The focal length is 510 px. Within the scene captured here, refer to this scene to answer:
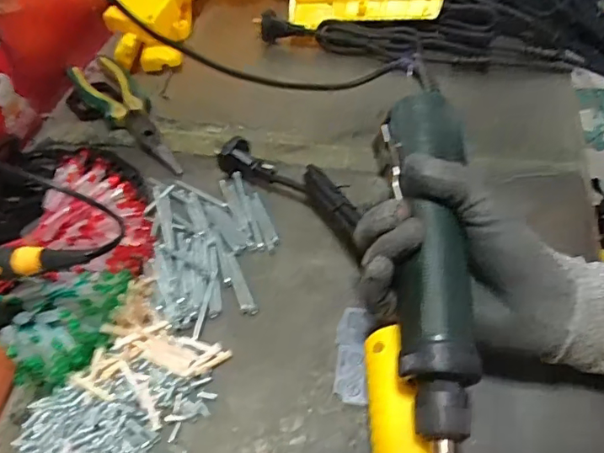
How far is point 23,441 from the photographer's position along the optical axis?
0.299m

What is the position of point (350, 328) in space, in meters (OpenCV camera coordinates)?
(0.033, 0.071, 0.351)

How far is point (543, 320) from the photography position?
0.280 metres

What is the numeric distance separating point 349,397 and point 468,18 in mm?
431

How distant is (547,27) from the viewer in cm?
56.3

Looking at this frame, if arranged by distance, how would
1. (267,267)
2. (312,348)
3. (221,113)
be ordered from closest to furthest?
(312,348) < (267,267) < (221,113)

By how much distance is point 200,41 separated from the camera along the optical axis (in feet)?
1.981

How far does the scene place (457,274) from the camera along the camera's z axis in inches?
11.04

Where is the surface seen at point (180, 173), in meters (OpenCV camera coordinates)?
(-0.107, -0.047, 0.456)

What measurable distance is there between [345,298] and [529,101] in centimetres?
31.2

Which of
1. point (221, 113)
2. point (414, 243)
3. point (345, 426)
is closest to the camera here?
point (414, 243)

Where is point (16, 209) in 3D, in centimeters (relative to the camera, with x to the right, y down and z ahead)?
(-23.3, -1.4, 41.8)

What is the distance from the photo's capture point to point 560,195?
1.373 feet

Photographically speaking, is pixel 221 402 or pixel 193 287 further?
pixel 193 287

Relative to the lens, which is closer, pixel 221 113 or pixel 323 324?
pixel 323 324

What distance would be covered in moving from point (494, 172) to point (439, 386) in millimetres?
244

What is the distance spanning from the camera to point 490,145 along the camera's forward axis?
456 mm

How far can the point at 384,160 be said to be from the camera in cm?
32.8

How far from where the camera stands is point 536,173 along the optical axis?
435 mm

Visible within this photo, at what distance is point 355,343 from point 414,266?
3.29 inches

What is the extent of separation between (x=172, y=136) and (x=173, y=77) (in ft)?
0.252

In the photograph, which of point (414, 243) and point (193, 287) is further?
point (193, 287)

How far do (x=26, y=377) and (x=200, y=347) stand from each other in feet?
0.349
